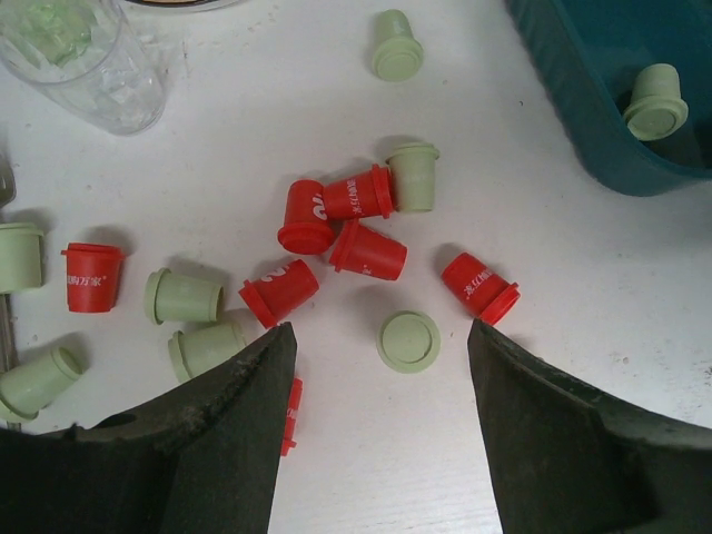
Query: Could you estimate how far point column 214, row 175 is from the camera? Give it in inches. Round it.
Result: ~12 in
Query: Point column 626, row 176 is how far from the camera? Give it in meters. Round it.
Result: ~0.27 m
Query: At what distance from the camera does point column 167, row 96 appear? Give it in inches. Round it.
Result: ~13 in
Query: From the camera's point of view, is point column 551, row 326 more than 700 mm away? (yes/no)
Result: No
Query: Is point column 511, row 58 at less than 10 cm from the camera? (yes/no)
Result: No
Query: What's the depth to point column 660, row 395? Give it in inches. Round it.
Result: ~11 in
